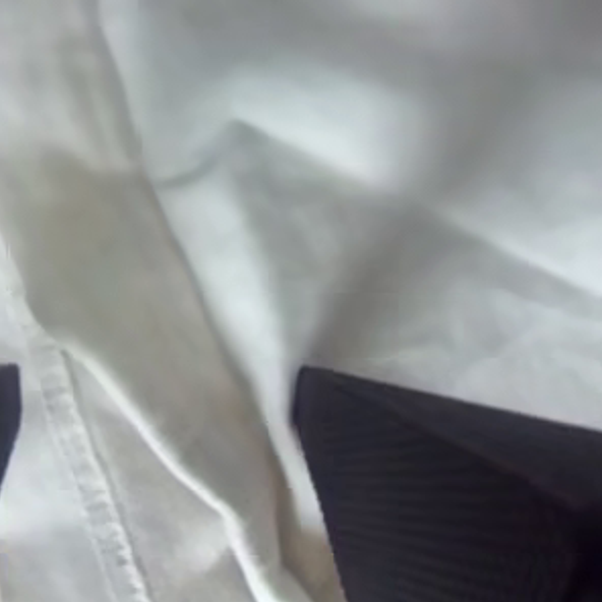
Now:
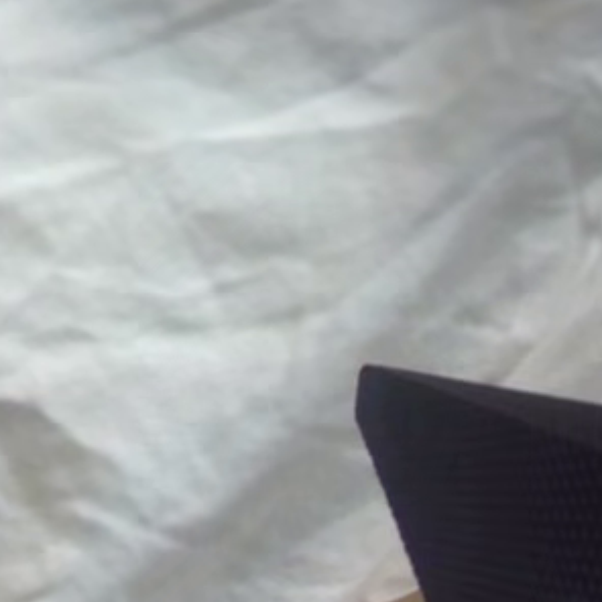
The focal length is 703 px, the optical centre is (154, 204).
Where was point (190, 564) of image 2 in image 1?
out of view
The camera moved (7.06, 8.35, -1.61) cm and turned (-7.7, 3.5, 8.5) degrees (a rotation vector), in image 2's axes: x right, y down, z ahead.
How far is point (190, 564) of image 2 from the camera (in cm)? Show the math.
Match in image 1: out of view, so can't triangulate
Estimated depth ≈ 16.0 cm
